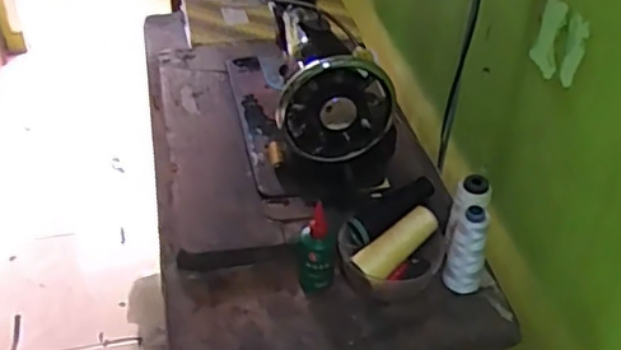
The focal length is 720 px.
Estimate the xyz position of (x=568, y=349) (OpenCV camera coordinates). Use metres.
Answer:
(0.306, 0.207, 0.830)

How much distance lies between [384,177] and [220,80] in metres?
0.364

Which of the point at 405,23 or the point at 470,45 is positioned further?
the point at 405,23

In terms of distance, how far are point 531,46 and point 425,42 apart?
0.523 m

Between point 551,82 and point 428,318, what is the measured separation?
30.2 centimetres

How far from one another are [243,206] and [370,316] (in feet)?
0.754

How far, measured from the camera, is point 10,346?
171.8cm

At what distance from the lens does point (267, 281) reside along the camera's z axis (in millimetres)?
855

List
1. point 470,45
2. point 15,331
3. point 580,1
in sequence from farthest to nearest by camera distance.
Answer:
point 15,331 → point 470,45 → point 580,1

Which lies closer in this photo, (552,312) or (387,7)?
(552,312)

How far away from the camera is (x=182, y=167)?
989mm

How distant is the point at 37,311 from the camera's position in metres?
1.821

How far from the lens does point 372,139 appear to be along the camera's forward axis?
2.867 ft

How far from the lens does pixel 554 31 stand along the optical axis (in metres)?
0.758

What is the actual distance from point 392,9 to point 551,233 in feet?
2.129

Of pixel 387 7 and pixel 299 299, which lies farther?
pixel 387 7

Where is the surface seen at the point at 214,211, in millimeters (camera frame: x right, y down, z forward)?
(-122, 47, 926)

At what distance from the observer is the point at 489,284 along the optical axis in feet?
2.803

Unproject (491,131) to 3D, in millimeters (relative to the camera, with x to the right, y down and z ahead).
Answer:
(241, -58, 939)

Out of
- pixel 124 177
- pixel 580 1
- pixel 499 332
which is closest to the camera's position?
pixel 580 1

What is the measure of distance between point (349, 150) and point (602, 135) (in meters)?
0.306

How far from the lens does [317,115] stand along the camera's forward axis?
84.8cm

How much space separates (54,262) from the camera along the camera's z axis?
1.964 metres
